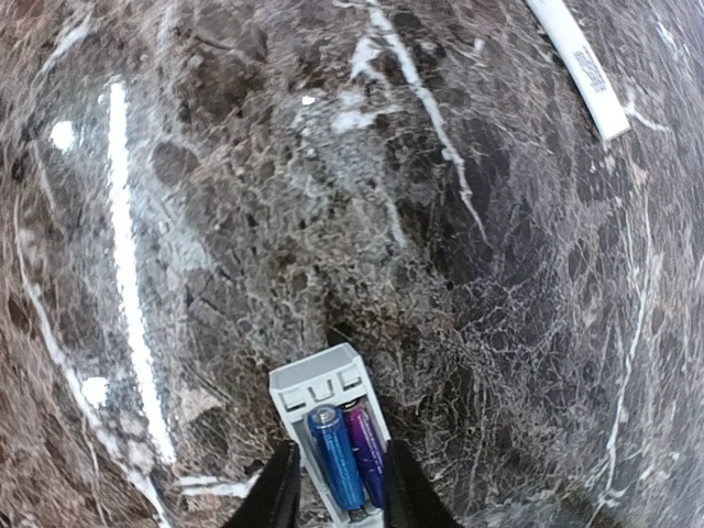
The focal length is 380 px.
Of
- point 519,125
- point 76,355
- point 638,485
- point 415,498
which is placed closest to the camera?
point 415,498

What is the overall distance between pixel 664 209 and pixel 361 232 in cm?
19.3

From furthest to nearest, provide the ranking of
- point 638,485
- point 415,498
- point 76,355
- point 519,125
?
point 638,485, point 519,125, point 76,355, point 415,498

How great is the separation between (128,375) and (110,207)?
60 mm

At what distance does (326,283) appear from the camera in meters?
0.130

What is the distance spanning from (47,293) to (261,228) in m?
0.086

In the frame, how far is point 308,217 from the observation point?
12.9cm

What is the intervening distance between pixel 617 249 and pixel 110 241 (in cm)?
22.7

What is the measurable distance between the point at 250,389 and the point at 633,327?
19.5cm

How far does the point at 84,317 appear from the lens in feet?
0.372

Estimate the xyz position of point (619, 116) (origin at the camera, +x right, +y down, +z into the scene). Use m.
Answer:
(0.149, -0.080, 0.153)

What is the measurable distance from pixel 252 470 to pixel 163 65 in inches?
6.14

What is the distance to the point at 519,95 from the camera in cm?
14.6

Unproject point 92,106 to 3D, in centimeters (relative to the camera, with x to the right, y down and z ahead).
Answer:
(-9.4, -6.0, 11.2)

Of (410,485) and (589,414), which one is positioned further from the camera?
(589,414)

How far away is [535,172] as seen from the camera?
14.7 centimetres

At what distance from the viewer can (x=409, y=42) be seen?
135mm

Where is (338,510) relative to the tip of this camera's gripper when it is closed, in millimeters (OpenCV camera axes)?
(-2, 31, 16)

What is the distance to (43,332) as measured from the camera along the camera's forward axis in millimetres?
110

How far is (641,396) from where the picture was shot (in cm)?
16.6

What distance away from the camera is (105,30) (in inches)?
4.39

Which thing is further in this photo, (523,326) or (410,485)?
(523,326)

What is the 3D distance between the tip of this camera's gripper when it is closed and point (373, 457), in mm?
20

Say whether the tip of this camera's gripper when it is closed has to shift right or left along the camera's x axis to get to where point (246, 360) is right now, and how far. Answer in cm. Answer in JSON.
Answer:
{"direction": "left", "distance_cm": 3.3}

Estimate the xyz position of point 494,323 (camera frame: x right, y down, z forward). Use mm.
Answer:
(62, 24, 143)

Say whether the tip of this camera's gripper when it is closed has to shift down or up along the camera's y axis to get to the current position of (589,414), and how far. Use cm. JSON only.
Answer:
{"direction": "down", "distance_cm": 2.6}

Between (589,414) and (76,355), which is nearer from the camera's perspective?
(76,355)
